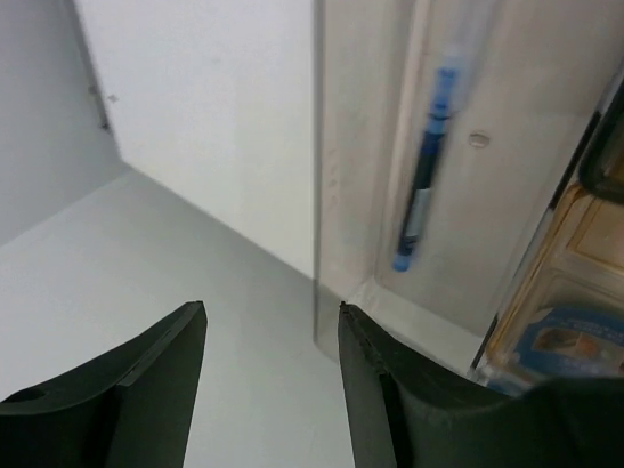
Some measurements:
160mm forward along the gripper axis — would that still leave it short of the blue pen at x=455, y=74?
No.

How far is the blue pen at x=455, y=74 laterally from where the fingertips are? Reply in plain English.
Should be 72mm right.

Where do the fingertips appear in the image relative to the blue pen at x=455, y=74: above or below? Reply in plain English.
In the image, the fingertips are below the blue pen at x=455, y=74.

